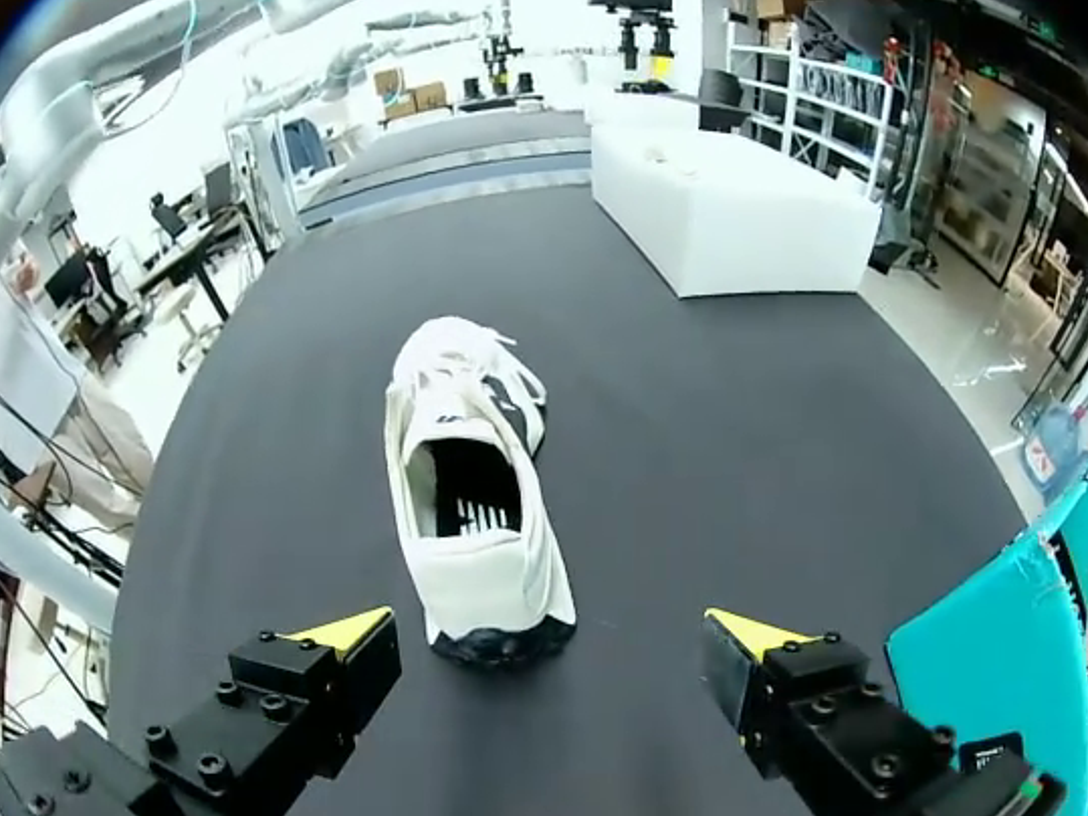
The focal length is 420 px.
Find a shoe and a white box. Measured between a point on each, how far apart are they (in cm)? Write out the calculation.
Shoe: pixel (465, 400), depth ≈ 23.3 cm
White box: pixel (725, 213), depth ≈ 35.8 cm
Gap in the image plane ≈ 32.1 cm
Depth gap = 35.8 − 23.3 = 12.5 cm
Total distance = √(gap in the image plane² + depth gap²) = √(32.1² + 12.5²) = 34.4 cm
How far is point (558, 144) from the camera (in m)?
1.023
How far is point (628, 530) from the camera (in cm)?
28.3
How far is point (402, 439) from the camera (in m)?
0.227
